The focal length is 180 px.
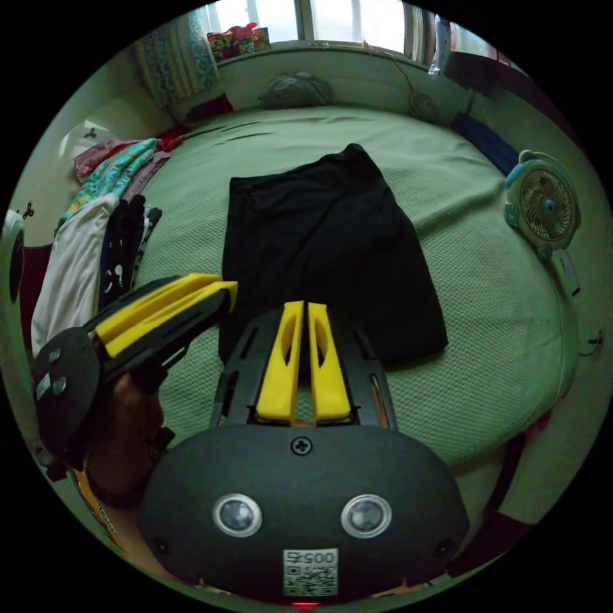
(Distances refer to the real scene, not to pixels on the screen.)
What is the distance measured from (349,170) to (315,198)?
0.395ft

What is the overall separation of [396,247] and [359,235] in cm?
6.6

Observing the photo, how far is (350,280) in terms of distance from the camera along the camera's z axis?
26.8 cm

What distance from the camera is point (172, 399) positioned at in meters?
0.244

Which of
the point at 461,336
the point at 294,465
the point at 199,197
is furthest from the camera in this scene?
the point at 199,197

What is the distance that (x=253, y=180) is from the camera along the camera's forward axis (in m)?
0.339

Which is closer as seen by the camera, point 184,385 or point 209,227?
point 184,385

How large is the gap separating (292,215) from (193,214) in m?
0.257

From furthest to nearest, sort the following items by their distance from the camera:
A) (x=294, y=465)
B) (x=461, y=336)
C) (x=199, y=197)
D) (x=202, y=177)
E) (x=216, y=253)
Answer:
(x=202, y=177) > (x=199, y=197) > (x=216, y=253) > (x=461, y=336) > (x=294, y=465)

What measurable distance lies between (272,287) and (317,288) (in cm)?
6.9

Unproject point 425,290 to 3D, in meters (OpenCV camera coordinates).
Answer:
(0.187, -0.035, 0.254)

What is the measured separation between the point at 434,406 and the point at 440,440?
0.211 ft

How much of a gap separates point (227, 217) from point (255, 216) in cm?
7.2

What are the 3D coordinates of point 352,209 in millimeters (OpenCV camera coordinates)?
(81, -196, 306)

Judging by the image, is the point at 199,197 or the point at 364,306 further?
the point at 199,197

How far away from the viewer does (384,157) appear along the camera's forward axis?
395 millimetres

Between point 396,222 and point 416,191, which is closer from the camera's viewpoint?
point 396,222

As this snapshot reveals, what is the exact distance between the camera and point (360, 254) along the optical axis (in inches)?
10.57

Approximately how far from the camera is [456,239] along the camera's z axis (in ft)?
0.940

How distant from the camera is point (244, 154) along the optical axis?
17.22 inches

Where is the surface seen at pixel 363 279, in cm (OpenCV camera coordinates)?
(8.2, -5.0, 26.6)

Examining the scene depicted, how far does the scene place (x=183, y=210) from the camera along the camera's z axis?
1.175 ft

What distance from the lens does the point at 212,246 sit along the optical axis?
1.026 ft
